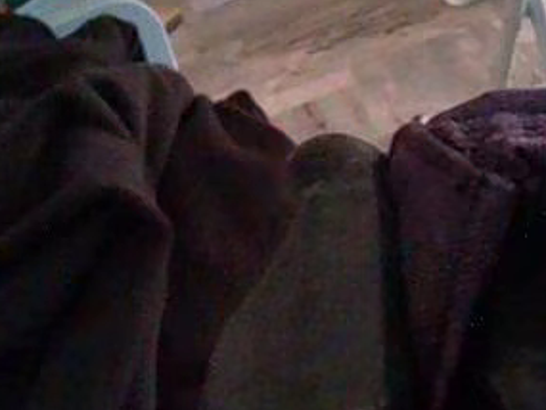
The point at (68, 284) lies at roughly 320 millimeters from the camera.
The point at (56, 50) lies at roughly 444 millimeters from the camera.
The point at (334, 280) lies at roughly 64 millimeters from the camera.
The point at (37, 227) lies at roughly 325 millimeters from the camera.
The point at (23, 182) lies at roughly 346 millimeters from the camera.
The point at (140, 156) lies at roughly 362 millimeters from the camera.
